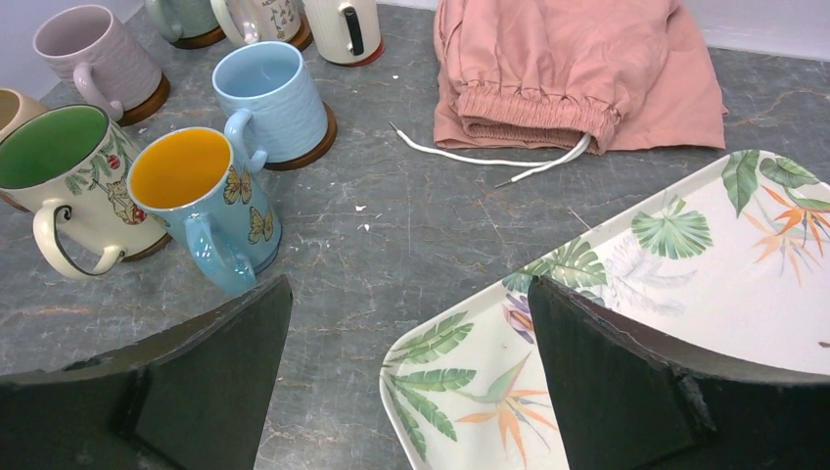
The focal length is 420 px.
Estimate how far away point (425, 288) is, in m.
0.39
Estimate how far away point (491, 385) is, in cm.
33.3
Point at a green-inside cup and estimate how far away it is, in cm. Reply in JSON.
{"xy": [50, 144], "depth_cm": 39.4}
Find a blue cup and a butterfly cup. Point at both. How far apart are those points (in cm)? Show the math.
Blue cup: at (286, 141), depth ≈ 43.6 cm
Butterfly cup: at (191, 185), depth ≈ 38.1 cm
Offset across the image ≈ 8.7 cm
Depth offset = 43.6 − 38.1 = 5.5 cm
Straight-line distance = √(offset across the image² + depth offset²) = √(8.7² + 5.5²) = 10.3 cm
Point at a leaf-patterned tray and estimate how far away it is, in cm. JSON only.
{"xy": [701, 263], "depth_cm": 37.0}
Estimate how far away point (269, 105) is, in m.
0.40
